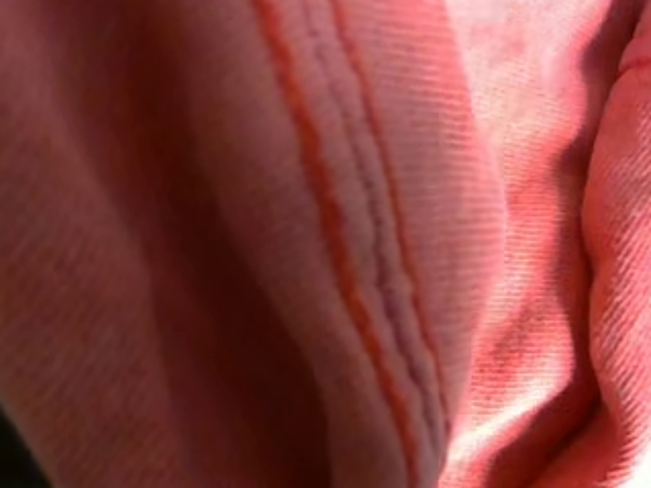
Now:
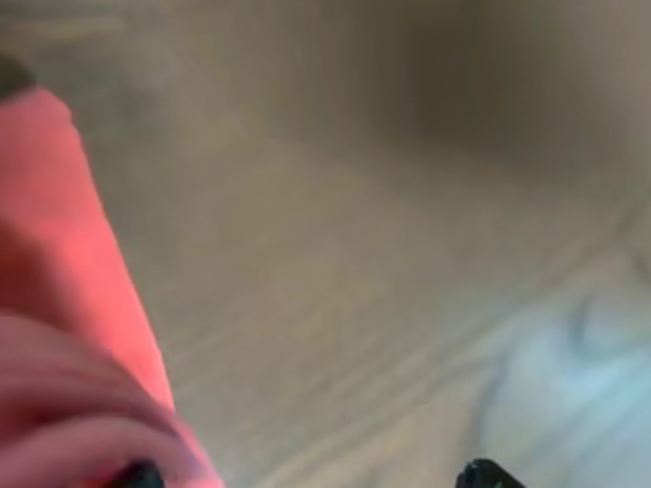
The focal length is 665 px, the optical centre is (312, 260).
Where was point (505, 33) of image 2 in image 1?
out of view
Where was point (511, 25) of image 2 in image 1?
out of view
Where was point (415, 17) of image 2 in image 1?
out of view
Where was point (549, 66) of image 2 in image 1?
out of view
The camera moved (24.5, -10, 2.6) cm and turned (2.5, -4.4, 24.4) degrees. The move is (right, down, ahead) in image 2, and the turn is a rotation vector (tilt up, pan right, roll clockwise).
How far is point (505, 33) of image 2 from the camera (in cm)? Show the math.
In image 1: out of view, so can't triangulate
Depth by eye ≈ 30.7 cm
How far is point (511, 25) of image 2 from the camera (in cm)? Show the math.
In image 1: out of view, so can't triangulate
Depth by eye ≈ 31.1 cm
